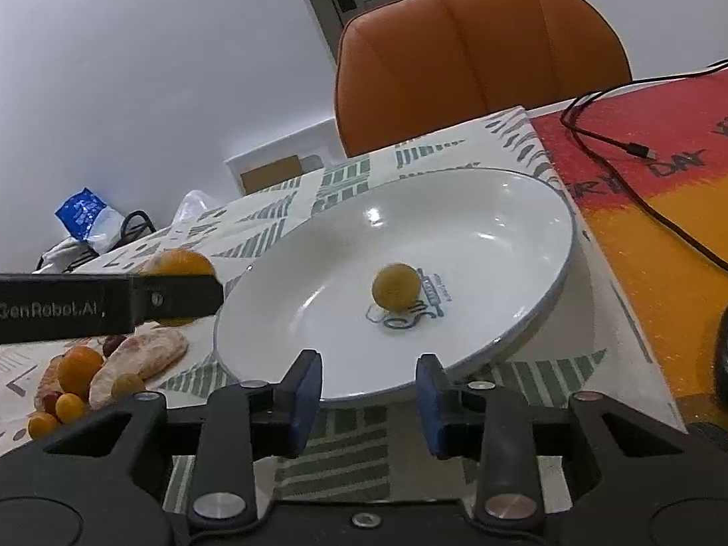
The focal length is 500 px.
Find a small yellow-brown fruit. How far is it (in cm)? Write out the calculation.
Position in the image: (394, 289)
Opposite edges: (388, 310), (404, 263)
Size in the image = sqrt((404 - 388)**2 + (310 - 263)**2) = 50 px
True size ~ 2.7 cm
Depth = focal length * true size / size in the image = 500 * 2.7 / 50 = 27.0 cm
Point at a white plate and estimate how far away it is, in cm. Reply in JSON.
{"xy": [486, 239], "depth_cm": 29.7}
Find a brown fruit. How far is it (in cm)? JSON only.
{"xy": [80, 362], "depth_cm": 32.4}
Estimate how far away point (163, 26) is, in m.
1.62
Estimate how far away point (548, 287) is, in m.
0.19
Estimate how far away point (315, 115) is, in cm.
175.9
